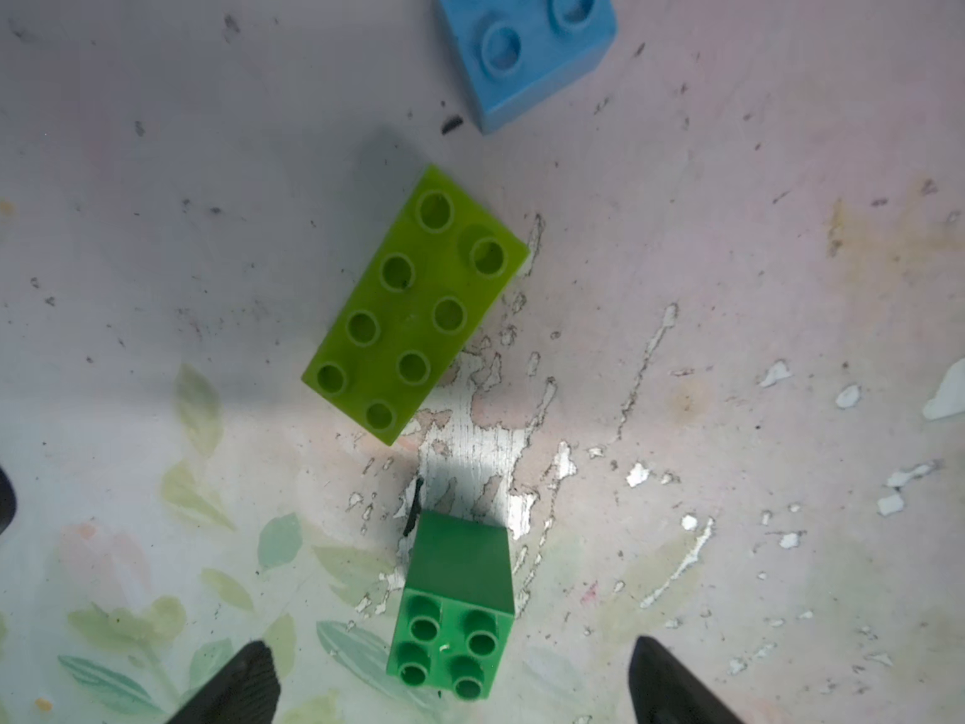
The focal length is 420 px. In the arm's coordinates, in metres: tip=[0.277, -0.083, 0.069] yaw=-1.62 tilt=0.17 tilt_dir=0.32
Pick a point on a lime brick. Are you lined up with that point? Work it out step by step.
Lime brick: at (448, 258)
Where the gripper would land: (460, 502)
Offset right in the picture ~ -0.003 m
Offset up in the picture ~ 0.077 m
Picture right, in the arm's axes = (cos(yaw), sin(yaw)) = (cos(-1.62), sin(-1.62)) = (-0.049, -0.999)
Picture up, in the arm's axes = (-sin(yaw), cos(yaw)) = (0.999, -0.049)
Move = offset right * picture right + offset up * picture up = -0.003 * (-0.049, -0.999) + 0.077 * (0.999, -0.049) = (0.077, -0.001) m
New position = tip + move = (0.277, -0.083) + (0.077, -0.001) = (0.354, -0.084) m
Length of the move = sqrt(0.077**2 + (-0.001)**2) = 0.077 m
Lined up (within 0.02 m)? 0.077 >= 0.02, so no
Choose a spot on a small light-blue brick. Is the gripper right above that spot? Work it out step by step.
Small light-blue brick: at (565, 38)
Where the gripper would land: (460, 502)
Offset right in the picture ~ 0.023 m
Offset up in the picture ~ 0.119 m
Picture right, in the arm's axes = (cos(yaw), sin(yaw)) = (cos(-1.62), sin(-1.62)) = (-0.049, -0.999)
Picture up, in the arm's axes = (-sin(yaw), cos(yaw)) = (0.999, -0.049)
Move = offset right * picture right + offset up * picture up = 0.023 * (-0.049, -0.999) + 0.119 * (0.999, -0.049) = (0.118, -0.029) m
New position = tip + move = (0.277, -0.083) + (0.118, -0.029) = (0.395, -0.112) m
Length of the move = sqrt(0.118**2 + (-0.029)**2) = 0.122 m
Lined up (within 0.02 m)? 0.122 >= 0.02, so no
